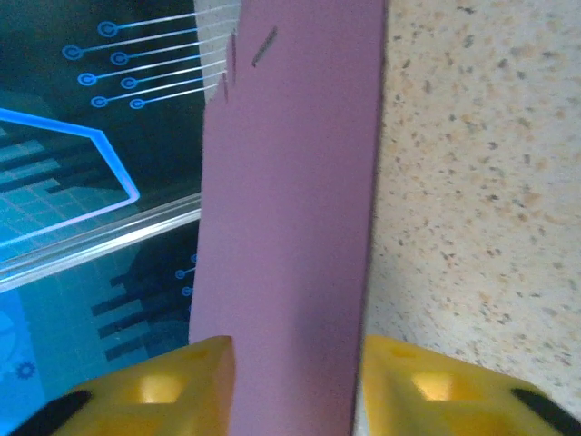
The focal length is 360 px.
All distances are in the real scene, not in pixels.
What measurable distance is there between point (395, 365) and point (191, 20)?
396 mm

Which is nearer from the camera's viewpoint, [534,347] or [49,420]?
[49,420]

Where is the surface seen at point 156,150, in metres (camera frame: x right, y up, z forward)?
(-0.206, 0.109, 0.539)

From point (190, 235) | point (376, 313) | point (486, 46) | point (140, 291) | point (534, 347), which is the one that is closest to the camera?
point (486, 46)

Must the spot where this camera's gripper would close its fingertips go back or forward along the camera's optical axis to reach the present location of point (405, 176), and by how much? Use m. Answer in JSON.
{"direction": "forward", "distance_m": 0.047}

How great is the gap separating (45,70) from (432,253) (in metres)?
0.397

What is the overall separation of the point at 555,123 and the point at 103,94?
17.39 inches

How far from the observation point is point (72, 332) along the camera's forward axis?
64.1cm

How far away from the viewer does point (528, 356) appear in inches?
4.51

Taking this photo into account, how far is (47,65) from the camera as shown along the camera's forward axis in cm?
34.4

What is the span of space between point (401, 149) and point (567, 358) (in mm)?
84

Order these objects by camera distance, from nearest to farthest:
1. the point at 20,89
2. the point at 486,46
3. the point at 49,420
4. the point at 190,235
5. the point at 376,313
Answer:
the point at 49,420
the point at 486,46
the point at 376,313
the point at 20,89
the point at 190,235

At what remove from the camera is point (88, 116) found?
0.424 metres

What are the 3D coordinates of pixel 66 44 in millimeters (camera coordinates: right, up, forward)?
(-213, 167, 333)

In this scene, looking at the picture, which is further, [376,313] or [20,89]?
[20,89]

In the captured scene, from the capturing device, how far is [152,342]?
65.5 cm

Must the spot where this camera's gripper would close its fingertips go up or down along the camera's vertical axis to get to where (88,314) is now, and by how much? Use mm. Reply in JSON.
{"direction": "down", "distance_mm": 138}

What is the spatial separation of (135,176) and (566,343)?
1.956ft

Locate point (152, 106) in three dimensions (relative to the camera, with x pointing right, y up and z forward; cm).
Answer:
(-17.9, 14.7, 45.3)

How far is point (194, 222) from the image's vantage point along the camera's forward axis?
0.742 m

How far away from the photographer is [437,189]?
0.413 ft

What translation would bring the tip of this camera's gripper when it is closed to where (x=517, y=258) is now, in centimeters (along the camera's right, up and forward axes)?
(6.6, 2.4, 1.2)

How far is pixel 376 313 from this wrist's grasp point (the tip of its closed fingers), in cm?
13.4

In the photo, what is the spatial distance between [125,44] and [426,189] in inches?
14.06

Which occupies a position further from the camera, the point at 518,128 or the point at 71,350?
the point at 71,350

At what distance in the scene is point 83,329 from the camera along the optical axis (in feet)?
2.116

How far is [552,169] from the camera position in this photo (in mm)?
85
